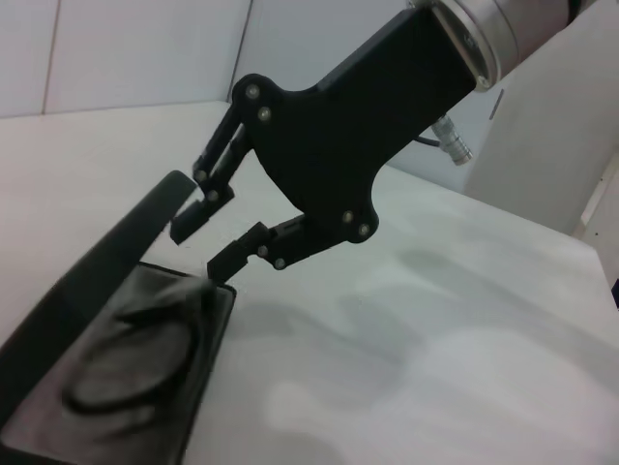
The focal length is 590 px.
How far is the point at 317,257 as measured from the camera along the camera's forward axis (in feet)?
1.610

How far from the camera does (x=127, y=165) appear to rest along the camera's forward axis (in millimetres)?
549

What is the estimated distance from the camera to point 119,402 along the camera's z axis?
0.263 m

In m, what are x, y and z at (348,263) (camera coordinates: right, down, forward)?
(0.038, 0.024, 0.497)

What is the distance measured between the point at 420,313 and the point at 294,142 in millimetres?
238

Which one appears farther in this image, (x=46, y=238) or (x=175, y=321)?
(x=46, y=238)

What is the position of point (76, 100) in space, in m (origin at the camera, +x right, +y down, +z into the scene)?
(-0.243, -0.145, 0.636)

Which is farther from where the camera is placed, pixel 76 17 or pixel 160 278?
pixel 76 17

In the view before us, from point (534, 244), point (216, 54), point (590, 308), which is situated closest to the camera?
point (590, 308)

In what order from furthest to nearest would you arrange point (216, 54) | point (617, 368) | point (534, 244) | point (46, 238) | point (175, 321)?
1. point (216, 54)
2. point (534, 244)
3. point (617, 368)
4. point (46, 238)
5. point (175, 321)

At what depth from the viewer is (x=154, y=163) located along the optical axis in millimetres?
578

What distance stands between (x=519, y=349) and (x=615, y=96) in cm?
139.0

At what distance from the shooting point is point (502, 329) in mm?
469

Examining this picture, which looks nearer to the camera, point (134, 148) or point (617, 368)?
point (617, 368)

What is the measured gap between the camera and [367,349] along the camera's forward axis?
37.8 cm

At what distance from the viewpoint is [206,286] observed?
369 mm

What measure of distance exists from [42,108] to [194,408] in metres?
0.437

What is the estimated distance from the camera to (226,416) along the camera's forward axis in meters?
0.281

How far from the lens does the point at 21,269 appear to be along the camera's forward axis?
1.120 ft

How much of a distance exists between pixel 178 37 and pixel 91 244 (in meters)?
0.454

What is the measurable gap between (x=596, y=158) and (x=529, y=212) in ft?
0.846

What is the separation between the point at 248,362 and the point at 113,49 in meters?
0.467

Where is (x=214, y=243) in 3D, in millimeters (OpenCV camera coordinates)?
(-69, 6, 452)
